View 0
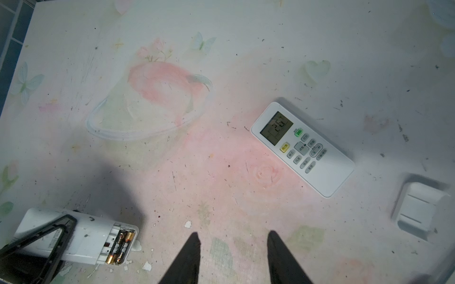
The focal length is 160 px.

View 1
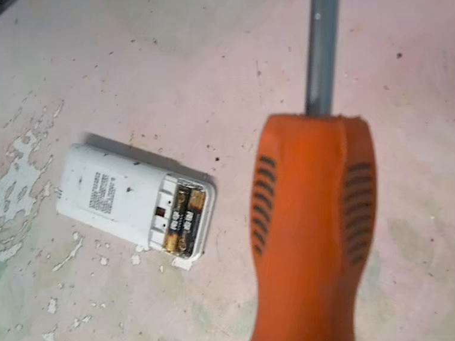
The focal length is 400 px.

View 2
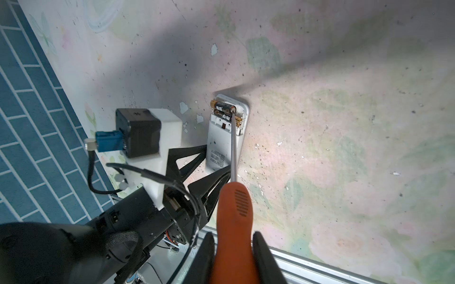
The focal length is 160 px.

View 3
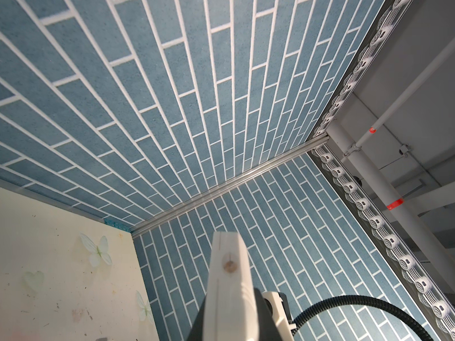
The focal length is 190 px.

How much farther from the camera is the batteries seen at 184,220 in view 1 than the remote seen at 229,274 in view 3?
221 mm
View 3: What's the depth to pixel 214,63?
376 mm
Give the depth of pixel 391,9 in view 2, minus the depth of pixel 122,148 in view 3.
-314 mm
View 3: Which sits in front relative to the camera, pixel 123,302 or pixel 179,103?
pixel 179,103
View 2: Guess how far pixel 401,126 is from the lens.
142 mm
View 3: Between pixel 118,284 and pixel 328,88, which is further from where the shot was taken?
pixel 328,88
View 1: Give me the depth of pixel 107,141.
347 mm
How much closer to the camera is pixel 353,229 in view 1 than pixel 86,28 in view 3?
199 mm
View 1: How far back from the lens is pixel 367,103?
248 mm
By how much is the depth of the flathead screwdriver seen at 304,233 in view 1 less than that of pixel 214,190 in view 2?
157 mm
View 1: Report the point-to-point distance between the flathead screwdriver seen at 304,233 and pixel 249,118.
229 mm
